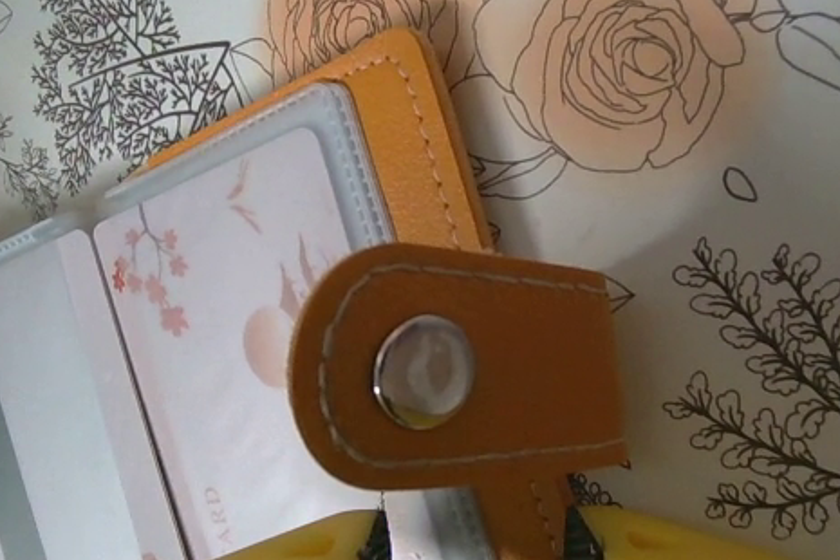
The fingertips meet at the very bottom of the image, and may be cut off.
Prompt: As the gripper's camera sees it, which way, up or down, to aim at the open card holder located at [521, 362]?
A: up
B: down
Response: A

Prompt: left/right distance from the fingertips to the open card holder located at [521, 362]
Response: 4mm right.

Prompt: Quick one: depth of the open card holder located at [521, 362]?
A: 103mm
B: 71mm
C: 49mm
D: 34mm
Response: B

